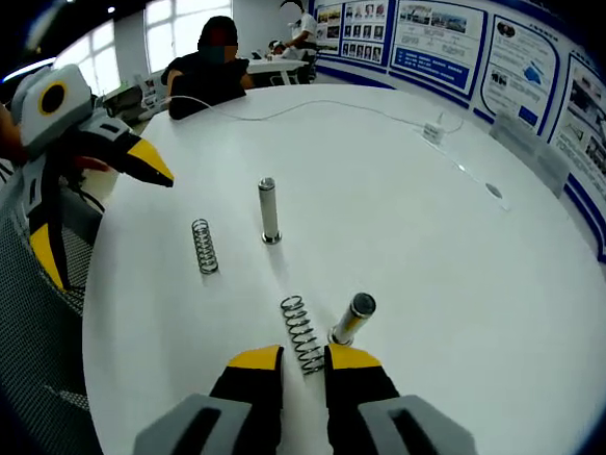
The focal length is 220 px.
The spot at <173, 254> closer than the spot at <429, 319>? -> no
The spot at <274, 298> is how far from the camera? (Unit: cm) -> 14.9
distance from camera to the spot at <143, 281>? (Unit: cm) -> 14.9
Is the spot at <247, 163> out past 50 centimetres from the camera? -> no
